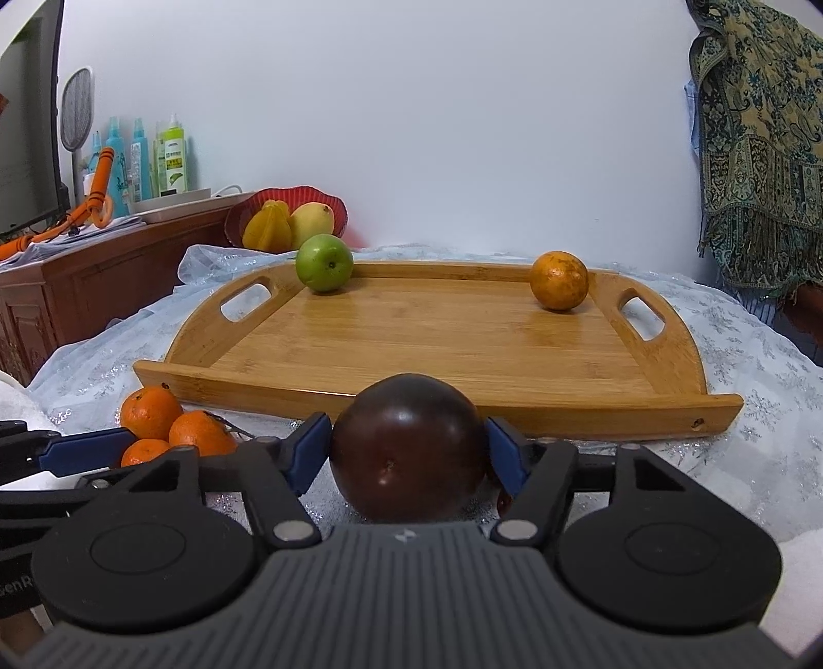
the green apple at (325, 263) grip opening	5.7 centimeters
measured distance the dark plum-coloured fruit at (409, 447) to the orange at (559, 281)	23.4 centimeters
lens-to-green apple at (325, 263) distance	35.6 centimeters
